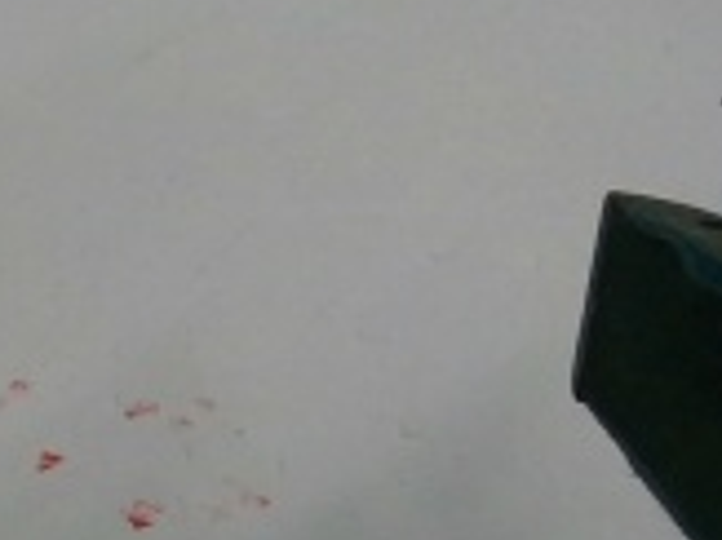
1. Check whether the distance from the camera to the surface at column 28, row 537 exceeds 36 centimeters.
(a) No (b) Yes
(a)
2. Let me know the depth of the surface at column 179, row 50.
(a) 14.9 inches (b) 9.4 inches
(b)
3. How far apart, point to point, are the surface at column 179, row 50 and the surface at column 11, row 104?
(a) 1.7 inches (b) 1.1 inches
(a)
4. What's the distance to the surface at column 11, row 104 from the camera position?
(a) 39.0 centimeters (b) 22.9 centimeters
(b)
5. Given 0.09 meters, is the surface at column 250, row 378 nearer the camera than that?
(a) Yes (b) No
(b)
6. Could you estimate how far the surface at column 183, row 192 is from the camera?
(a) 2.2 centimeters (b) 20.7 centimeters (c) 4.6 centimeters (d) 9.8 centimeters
(b)
